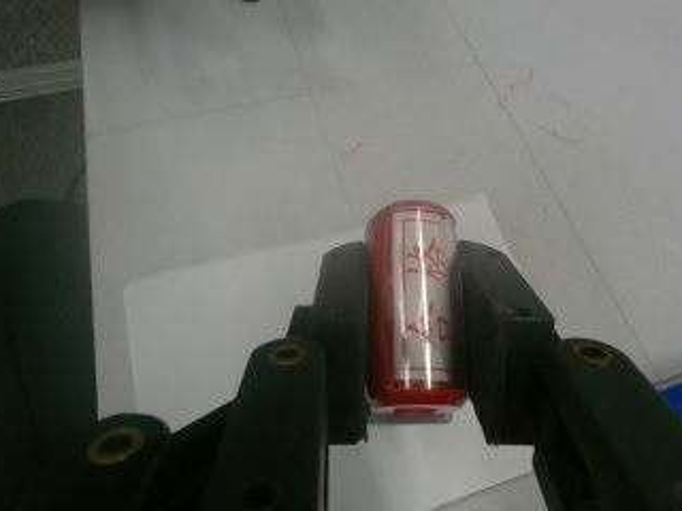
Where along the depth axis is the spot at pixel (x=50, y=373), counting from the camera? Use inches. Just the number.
9.5
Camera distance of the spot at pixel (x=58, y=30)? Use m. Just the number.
1.155
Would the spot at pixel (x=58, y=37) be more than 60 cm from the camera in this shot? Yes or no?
yes
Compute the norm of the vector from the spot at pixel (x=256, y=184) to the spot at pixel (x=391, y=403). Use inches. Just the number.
5.7
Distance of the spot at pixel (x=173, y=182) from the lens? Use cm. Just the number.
20.8
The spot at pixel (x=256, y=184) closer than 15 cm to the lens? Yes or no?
no
